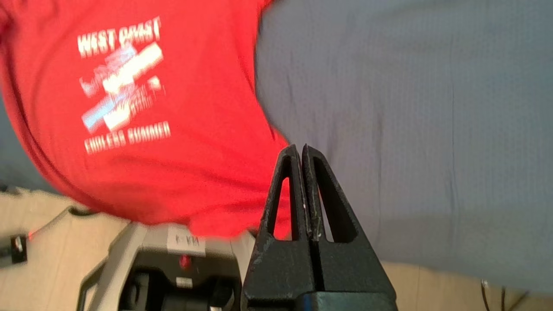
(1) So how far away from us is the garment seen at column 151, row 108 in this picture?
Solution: 395 mm
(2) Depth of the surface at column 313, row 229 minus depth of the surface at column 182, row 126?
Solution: -294 mm
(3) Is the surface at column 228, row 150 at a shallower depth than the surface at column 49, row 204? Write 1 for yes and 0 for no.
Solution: 1
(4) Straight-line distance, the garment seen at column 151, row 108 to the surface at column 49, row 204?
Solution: 997 mm
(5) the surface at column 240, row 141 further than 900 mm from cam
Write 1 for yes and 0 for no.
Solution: 0
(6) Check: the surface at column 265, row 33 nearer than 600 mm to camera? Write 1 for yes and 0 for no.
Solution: 1
